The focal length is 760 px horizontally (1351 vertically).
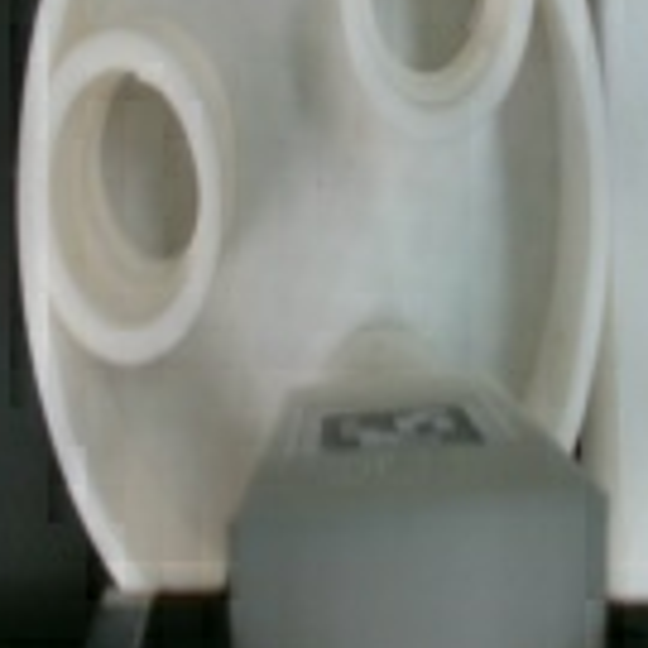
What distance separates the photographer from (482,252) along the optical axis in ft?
0.503

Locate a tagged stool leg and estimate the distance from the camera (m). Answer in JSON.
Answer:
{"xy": [400, 544], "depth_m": 0.071}

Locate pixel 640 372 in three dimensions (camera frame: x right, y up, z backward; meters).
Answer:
(0.056, -0.005, -0.133)

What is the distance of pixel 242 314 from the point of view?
0.518 ft

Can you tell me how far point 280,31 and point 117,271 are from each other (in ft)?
0.137

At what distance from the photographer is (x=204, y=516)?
16.0 centimetres

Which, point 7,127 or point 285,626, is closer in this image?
point 285,626

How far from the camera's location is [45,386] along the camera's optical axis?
0.144 metres

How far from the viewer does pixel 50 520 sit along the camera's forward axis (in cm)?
17.5

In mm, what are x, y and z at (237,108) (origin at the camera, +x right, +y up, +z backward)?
(-17, 24, -151)

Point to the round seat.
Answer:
(300, 367)

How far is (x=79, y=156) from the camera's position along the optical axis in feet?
0.476

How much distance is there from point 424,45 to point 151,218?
59 mm

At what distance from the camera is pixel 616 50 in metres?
0.125

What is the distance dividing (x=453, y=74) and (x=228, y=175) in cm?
4.5

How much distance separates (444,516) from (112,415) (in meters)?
0.100

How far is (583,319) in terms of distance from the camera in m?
0.134

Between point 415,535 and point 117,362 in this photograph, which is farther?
point 117,362

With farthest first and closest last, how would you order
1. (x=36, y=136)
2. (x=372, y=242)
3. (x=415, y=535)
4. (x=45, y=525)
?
(x=45, y=525) > (x=372, y=242) > (x=36, y=136) > (x=415, y=535)
